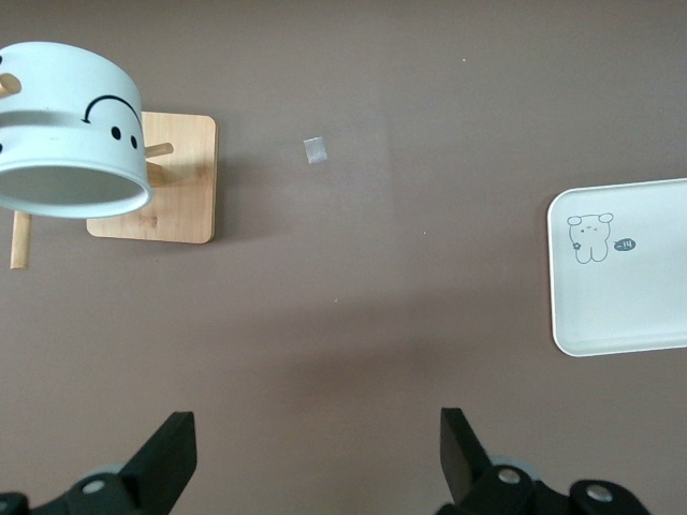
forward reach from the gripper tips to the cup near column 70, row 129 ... 0.093 metres
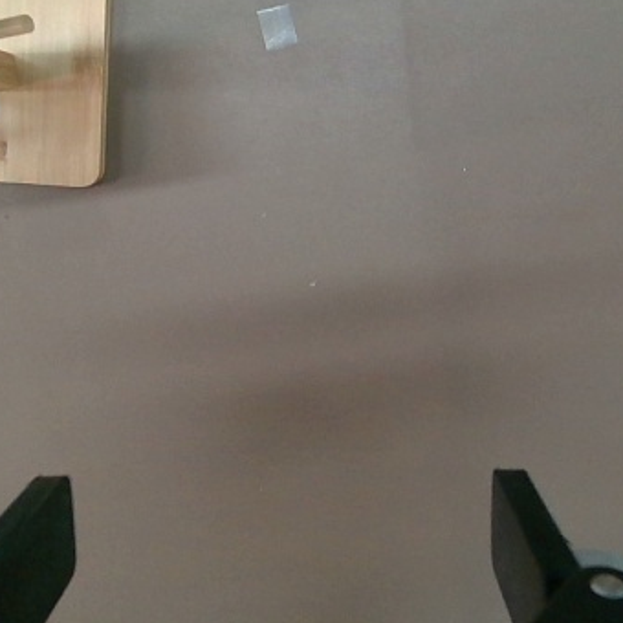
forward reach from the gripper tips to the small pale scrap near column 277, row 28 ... 0.379 metres
